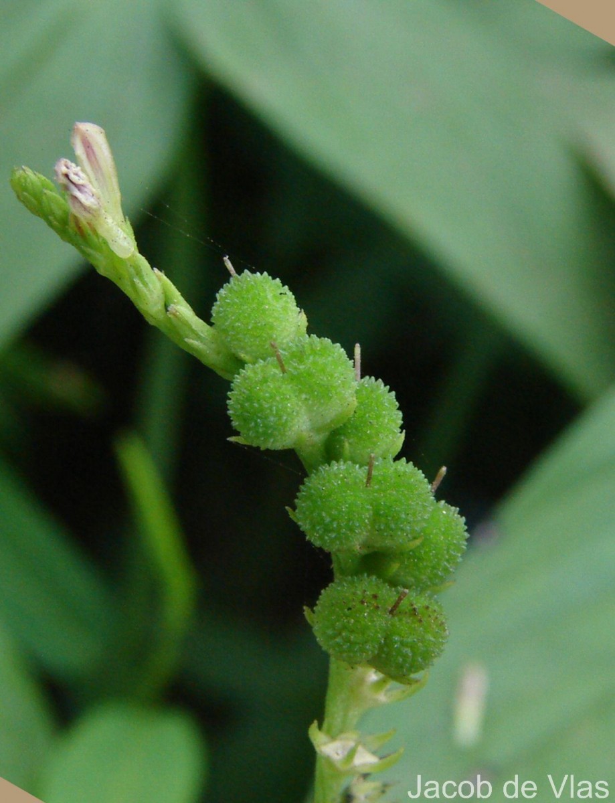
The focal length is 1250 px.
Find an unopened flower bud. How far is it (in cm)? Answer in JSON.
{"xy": [96, 187], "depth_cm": 4.6}
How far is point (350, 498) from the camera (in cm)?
4.3
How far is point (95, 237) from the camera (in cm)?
4.5
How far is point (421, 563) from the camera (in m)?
0.05
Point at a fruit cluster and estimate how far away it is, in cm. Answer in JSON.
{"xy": [344, 480], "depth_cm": 4.4}
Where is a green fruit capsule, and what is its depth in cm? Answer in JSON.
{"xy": [364, 506], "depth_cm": 4.4}
